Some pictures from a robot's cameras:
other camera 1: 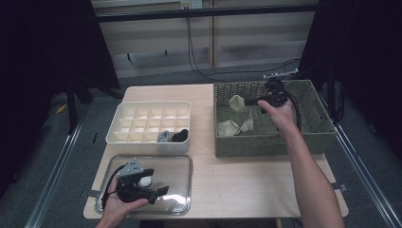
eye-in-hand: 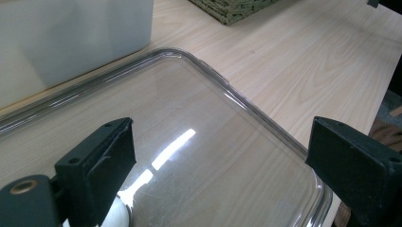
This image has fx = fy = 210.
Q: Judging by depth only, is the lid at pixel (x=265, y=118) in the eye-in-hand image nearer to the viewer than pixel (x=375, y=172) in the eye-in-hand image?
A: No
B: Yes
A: A
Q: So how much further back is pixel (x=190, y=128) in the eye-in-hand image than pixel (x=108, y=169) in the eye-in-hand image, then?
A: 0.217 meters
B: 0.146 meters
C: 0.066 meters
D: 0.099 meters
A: D
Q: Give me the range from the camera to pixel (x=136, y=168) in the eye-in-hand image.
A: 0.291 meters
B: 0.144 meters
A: B
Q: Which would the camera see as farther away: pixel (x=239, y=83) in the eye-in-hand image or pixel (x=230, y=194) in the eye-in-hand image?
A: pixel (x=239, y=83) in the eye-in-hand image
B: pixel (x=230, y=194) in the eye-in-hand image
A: A
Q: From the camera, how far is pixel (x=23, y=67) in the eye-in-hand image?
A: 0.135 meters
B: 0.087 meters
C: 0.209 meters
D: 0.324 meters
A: A
